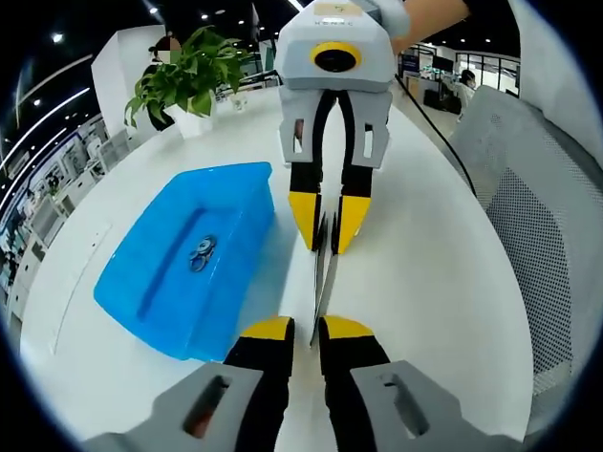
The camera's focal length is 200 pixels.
Let me know the depth of the surface at (419, 158). Report lengths in centimeters. Round it.
Looks like 26cm.

From this vantage point, how far off is the surface at (382, 145)? Report lengths in centimeters. Round it.
It's about 13cm away.

What's the camera-distance offset of the surface at (383, 279) beyond the surface at (300, 71)? Report lengths in centimeters. Round it.
Looks like 4cm.

